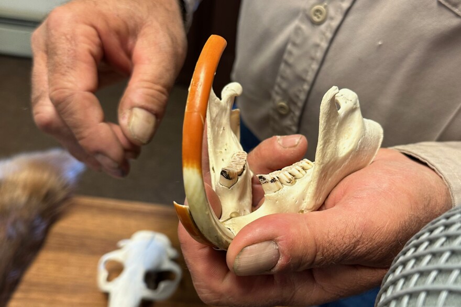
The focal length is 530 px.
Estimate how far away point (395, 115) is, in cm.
27.3
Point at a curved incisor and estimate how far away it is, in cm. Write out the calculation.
Pixel: (192, 151)
Edges: (198, 240), (212, 35)
Size in pixels = √((212 - 198)² + (240 - 35)²) = 205 px
Physical size ≈ 6.9 cm
Distance from the camera = focal length · physical size / size in pixels = 530 · 6.9 / 205 = 17.8 cm
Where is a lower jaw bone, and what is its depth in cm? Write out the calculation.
Pixel: (234, 170)
Edges: (183, 169), (381, 140)
Size in pixels = √((381 - 183)² + (169 - 140)²) = 200 px
Physical size ≈ 8.3 cm
Distance from the camera = focal length · physical size / size in pixels = 530 · 8.3 / 200 = 22.0 cm
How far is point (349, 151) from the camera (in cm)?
22.6
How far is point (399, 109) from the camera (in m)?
0.269
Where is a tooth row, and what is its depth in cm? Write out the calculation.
Pixel: (284, 176)
Edges: (262, 186), (313, 163)
Size in pixels = √((313 - 262)² + (186 - 163)²) = 56 px
Physical size ≈ 2.3 cm
Distance from the camera = focal length · physical size / size in pixels = 530 · 2.3 / 56 = 21.8 cm
